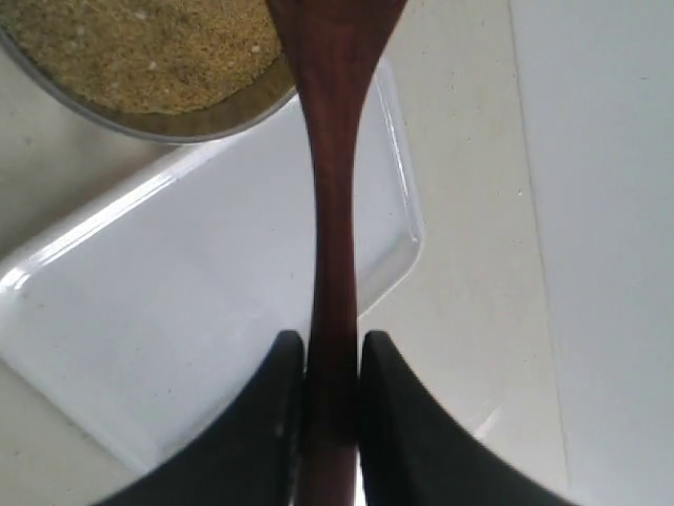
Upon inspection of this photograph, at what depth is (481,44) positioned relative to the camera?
1.287ft

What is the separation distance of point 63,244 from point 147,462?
6.27 inches

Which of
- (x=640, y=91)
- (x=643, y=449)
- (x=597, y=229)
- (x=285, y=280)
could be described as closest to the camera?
(x=285, y=280)

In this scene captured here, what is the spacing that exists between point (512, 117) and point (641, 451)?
1.848ft

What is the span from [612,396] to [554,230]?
29.4 centimetres

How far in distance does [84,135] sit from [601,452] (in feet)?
2.955

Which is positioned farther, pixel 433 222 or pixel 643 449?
pixel 643 449

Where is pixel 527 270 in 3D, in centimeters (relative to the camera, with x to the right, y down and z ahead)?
(21.6, 4.4, 58.6)

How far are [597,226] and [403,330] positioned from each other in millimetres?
209

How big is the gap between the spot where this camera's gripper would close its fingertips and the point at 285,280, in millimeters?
227

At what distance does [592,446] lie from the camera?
849 millimetres

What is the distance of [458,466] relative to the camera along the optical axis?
6.9cm

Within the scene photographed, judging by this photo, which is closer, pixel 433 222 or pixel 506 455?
pixel 433 222

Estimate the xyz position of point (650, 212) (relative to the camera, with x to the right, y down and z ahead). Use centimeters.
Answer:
(26.1, -1.5, 43.4)

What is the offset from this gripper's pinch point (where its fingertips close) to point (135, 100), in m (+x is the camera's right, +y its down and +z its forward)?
(-0.075, -0.081, 0.078)

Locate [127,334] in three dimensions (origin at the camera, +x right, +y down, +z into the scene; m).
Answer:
(-0.112, 0.056, 0.283)

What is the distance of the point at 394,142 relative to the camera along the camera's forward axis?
1.186 ft

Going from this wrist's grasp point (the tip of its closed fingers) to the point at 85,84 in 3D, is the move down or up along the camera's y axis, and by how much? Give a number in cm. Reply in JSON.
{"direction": "up", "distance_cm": 8.3}

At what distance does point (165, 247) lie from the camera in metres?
0.278

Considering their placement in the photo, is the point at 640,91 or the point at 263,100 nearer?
the point at 263,100

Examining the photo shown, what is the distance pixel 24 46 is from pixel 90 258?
0.374 ft

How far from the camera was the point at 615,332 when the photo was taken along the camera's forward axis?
587 millimetres

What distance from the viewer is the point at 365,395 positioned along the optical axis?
0.326ft

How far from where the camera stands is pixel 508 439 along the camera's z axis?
73.3 cm

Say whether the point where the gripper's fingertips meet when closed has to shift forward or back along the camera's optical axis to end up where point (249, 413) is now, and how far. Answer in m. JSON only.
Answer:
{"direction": "back", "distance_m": 0.039}

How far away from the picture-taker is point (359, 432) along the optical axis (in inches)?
4.21

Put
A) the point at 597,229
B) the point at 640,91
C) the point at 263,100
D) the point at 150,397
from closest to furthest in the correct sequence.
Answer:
the point at 263,100 < the point at 150,397 < the point at 640,91 < the point at 597,229
